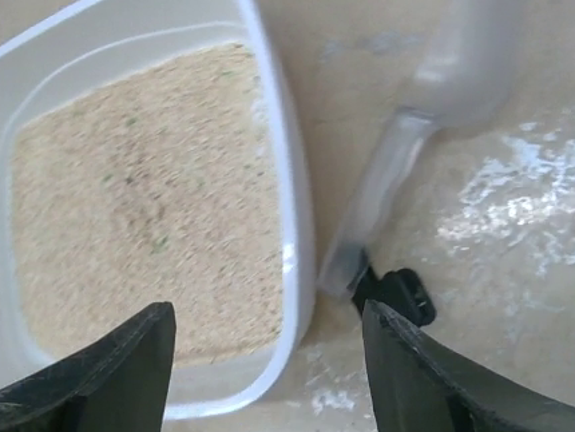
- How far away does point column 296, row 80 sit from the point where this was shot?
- 36.9 centimetres, roughly.
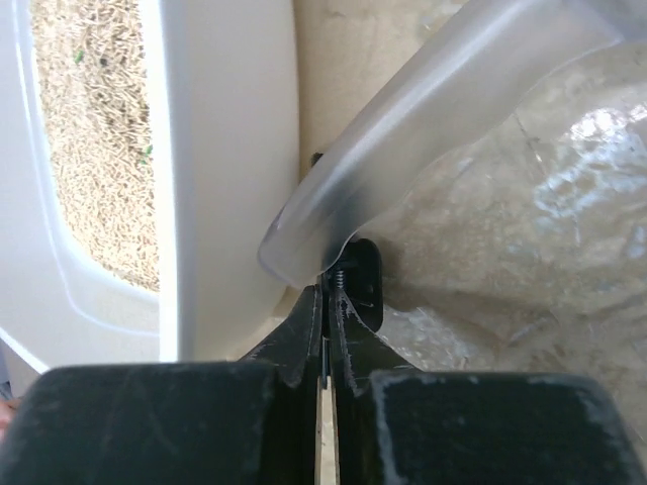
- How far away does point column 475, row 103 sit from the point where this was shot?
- 12.4 centimetres, roughly.
